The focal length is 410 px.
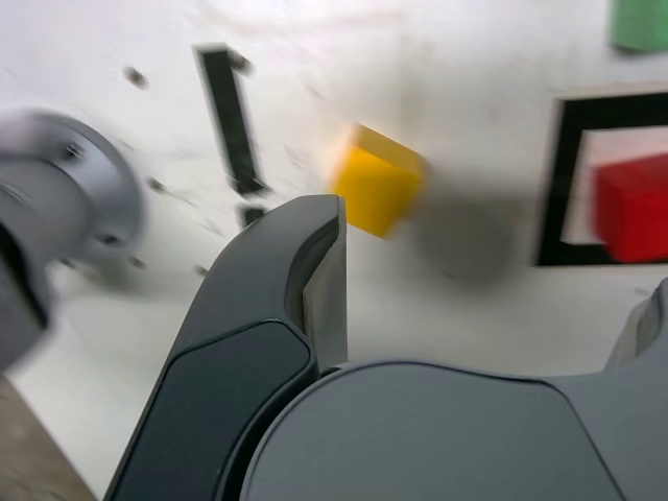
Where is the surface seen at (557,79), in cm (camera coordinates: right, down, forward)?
(11.5, -8.6, 20.4)

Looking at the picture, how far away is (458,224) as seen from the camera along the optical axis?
0.831ft

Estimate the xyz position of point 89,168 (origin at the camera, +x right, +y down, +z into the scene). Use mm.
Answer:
(-150, -51, 251)

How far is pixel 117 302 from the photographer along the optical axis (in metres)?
0.330

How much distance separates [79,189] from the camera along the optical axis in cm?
25.4

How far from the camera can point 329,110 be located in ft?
0.745

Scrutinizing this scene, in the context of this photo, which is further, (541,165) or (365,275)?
(365,275)

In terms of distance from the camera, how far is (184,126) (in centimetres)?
24.4

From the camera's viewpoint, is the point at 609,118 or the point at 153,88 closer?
the point at 609,118

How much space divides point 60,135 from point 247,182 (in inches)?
4.51

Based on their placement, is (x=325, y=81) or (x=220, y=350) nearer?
(x=220, y=350)

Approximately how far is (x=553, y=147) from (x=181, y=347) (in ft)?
0.731

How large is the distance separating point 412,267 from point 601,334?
142mm

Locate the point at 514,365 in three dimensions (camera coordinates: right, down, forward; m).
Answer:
(0.139, 0.087, 0.308)

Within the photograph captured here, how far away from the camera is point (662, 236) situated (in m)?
0.197

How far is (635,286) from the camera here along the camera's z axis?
0.258m

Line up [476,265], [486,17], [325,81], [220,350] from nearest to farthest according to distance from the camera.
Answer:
[220,350] → [486,17] → [325,81] → [476,265]

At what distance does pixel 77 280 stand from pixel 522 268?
33.3 cm

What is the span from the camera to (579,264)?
0.256m

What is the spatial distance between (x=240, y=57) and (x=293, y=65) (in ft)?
0.096

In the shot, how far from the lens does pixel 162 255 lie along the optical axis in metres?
0.298

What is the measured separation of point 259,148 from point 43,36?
0.438 feet

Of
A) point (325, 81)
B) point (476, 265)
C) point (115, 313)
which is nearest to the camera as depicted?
point (325, 81)
